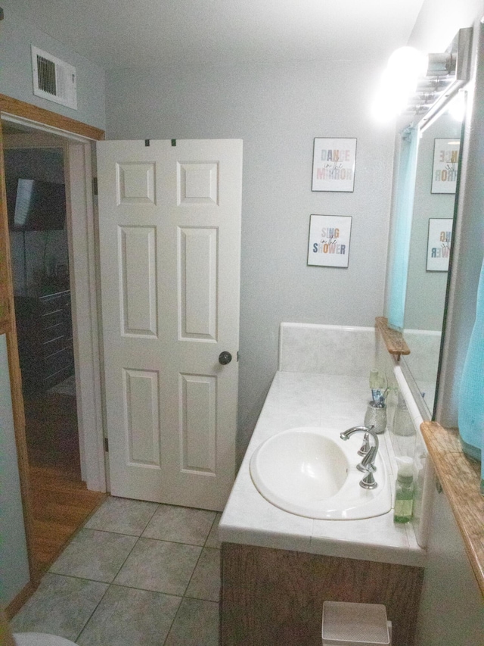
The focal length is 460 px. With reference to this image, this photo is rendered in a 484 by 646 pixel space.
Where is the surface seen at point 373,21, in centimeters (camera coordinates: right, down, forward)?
(52, -120, 184)

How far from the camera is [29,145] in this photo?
247cm

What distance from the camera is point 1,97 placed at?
5.71 ft

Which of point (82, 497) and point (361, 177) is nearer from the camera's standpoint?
point (361, 177)

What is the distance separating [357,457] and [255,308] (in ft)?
3.61

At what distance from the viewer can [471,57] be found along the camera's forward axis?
100 centimetres

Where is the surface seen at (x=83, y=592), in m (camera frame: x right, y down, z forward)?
(-0.70, 1.19, 2.05)

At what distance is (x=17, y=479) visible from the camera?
1947 millimetres

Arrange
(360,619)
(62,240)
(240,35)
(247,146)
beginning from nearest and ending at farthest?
(360,619)
(240,35)
(247,146)
(62,240)

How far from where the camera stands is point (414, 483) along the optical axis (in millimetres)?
1311

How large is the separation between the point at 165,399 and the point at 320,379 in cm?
85

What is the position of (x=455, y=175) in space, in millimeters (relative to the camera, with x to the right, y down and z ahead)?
(507, -350, 1100)

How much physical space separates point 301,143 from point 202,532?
81.3 inches

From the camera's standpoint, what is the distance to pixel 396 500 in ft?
4.20

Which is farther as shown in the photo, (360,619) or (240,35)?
(240,35)

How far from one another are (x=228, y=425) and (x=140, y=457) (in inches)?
22.4

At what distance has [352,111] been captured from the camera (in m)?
2.24

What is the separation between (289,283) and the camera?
8.07 feet

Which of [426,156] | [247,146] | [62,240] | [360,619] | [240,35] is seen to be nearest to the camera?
[360,619]

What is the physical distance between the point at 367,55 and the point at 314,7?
21.7 inches

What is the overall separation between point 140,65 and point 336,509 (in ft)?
7.43

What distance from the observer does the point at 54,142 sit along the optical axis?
240 cm

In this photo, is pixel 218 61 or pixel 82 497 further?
pixel 82 497
